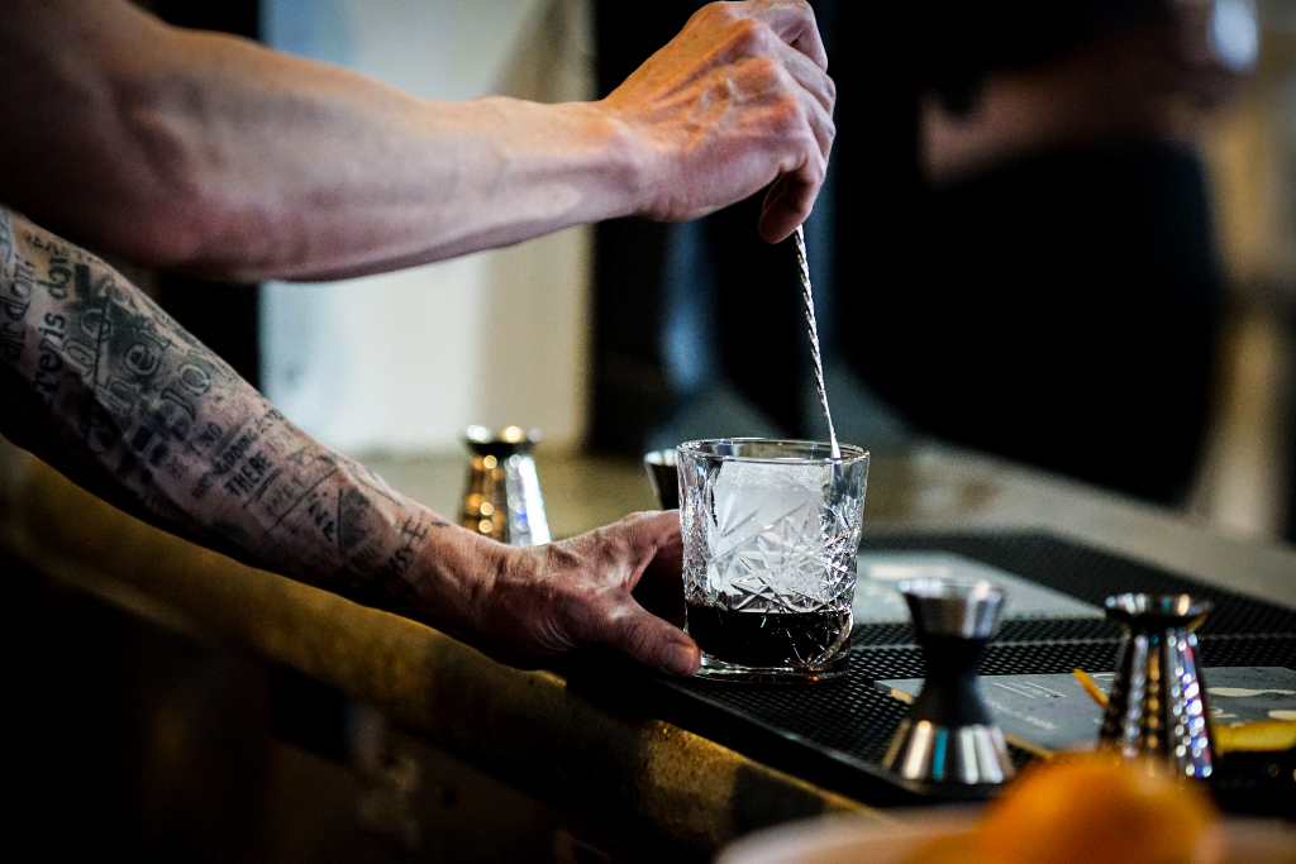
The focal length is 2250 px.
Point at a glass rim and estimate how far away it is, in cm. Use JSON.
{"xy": [773, 461], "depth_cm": 103.9}
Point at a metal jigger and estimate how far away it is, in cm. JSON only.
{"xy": [951, 687], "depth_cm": 91.0}
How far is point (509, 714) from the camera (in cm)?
115.2
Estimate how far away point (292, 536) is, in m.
1.18
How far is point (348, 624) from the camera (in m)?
1.34
